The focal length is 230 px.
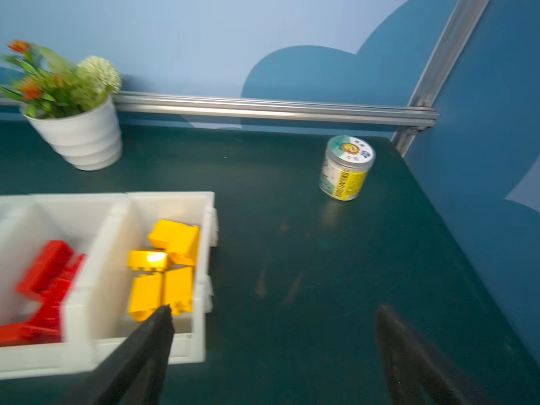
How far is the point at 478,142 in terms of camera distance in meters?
0.416

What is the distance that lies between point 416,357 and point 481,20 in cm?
60.4

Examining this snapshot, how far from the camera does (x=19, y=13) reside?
413mm

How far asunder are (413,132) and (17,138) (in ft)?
3.000

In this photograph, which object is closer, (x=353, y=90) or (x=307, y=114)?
(x=307, y=114)

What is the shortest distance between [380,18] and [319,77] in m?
0.151

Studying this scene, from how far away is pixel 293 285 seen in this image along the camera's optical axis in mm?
335

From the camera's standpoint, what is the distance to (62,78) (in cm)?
36.0

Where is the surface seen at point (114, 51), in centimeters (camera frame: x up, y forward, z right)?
(30.0, 46.3, -33.0)

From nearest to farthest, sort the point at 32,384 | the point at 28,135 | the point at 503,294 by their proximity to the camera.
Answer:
the point at 32,384, the point at 503,294, the point at 28,135

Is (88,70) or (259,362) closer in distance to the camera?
(259,362)

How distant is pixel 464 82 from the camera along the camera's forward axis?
44.3 centimetres

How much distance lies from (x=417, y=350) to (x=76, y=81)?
0.533m

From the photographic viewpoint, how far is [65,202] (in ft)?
1.015

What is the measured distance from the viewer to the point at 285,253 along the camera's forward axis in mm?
365

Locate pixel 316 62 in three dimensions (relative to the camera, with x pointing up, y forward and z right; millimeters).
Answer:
(294, 496, 104)

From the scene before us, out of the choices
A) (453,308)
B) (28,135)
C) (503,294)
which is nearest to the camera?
(453,308)

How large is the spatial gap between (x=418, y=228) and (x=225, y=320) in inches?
13.90

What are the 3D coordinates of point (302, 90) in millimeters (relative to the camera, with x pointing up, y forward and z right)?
(252, 537, 78)

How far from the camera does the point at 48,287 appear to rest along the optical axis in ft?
0.965

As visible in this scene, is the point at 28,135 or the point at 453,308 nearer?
the point at 453,308

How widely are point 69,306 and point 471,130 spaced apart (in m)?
0.647

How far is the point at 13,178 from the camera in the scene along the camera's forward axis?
0.418m
